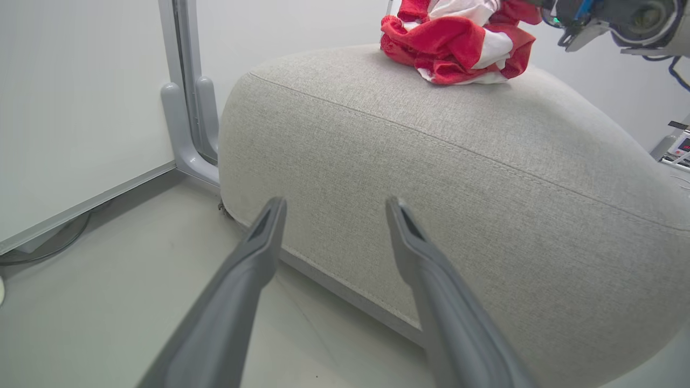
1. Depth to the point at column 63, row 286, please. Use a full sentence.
The image puts the point at column 63, row 286 at a depth of 39.9 cm.
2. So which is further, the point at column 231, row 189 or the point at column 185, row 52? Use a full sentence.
Between the point at column 231, row 189 and the point at column 185, row 52, the object deeper in the scene is the point at column 185, row 52.
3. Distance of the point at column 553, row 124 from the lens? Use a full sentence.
In camera coordinates, the point at column 553, row 124 has a depth of 26.5 cm.
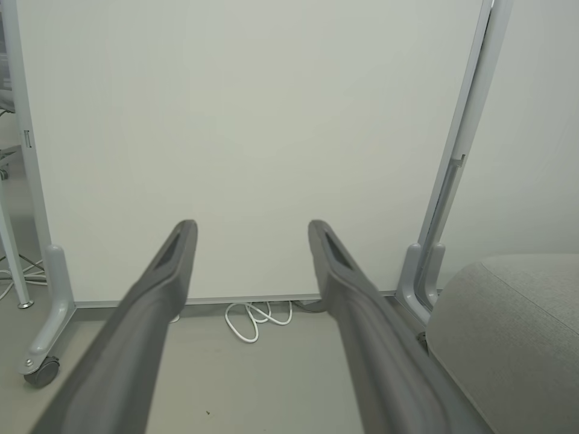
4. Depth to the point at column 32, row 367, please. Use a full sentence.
The image puts the point at column 32, row 367 at a depth of 56.3 cm.
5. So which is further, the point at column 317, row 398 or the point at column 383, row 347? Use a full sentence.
Between the point at column 317, row 398 and the point at column 383, row 347, the object deeper in the scene is the point at column 317, row 398.
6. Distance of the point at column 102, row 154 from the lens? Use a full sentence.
In camera coordinates, the point at column 102, row 154 has a depth of 60.9 cm.
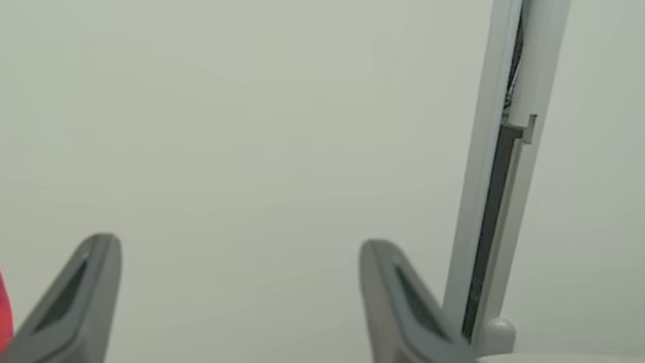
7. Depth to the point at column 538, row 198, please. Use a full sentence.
The image puts the point at column 538, row 198 at a depth of 75.4 cm.
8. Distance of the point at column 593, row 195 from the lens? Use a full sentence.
In camera coordinates, the point at column 593, row 195 has a depth of 75.4 cm.
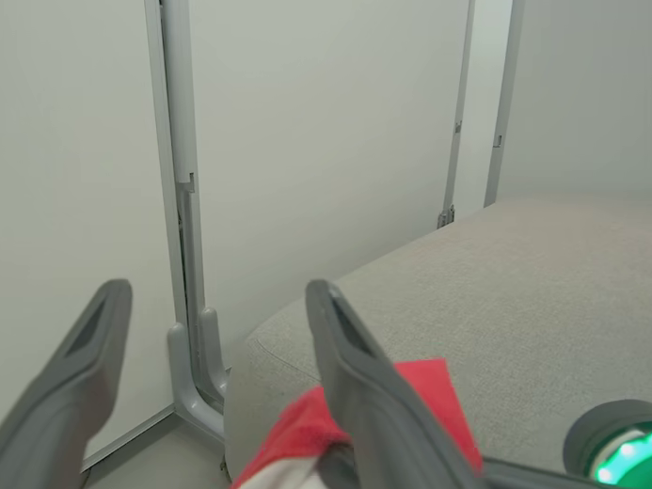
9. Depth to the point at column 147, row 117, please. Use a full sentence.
The image puts the point at column 147, row 117 at a depth of 66.2 cm.
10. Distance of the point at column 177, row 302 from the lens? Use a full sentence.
In camera coordinates, the point at column 177, row 302 has a depth of 79.2 cm.
